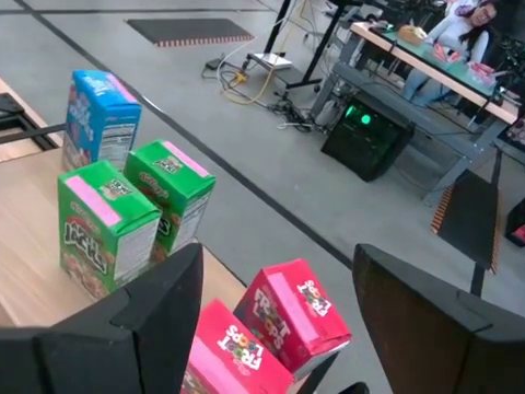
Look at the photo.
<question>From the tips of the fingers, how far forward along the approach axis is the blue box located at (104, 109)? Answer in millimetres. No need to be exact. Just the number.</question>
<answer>257</answer>
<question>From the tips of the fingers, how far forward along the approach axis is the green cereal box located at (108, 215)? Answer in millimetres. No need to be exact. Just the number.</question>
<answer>141</answer>
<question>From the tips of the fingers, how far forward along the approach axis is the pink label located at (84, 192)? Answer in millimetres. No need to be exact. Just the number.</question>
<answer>152</answer>
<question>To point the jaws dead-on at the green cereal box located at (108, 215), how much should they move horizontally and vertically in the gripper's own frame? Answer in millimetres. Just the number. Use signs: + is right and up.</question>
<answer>(-111, -45)</answer>
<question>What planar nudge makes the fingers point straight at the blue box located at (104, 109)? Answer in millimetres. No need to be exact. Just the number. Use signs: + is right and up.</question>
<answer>(-149, +16)</answer>
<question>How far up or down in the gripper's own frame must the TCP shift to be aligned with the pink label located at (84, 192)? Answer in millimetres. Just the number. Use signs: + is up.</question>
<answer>-32</answer>
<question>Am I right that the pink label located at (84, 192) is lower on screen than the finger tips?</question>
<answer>no</answer>
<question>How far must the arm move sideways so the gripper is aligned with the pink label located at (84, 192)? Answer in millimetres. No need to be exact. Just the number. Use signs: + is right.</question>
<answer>-131</answer>
